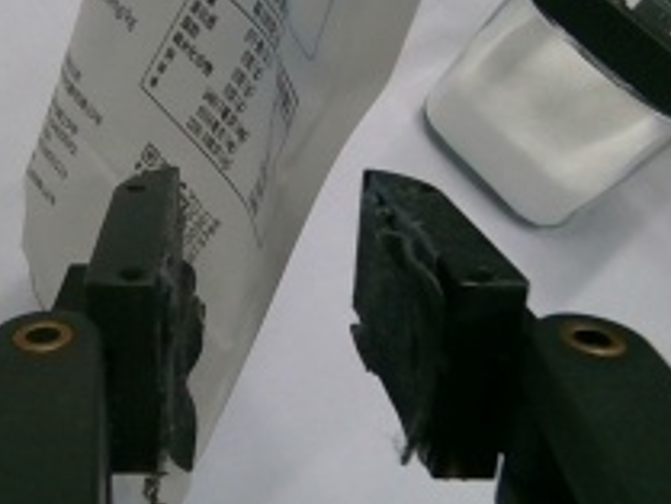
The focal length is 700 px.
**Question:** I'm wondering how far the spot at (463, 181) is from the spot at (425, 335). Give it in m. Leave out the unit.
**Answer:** 0.199

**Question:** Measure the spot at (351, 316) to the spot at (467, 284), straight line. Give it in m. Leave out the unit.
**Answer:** 0.140

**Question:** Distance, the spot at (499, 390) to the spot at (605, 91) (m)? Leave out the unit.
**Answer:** 0.176

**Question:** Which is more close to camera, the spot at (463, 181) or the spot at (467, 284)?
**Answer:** spot at (467, 284)

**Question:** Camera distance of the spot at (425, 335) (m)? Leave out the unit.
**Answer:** 0.088

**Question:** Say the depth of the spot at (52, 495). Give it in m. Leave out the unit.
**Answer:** 0.050

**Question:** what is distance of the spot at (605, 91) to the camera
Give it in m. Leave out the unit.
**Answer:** 0.236

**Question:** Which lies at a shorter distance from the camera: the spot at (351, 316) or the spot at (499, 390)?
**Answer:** spot at (499, 390)

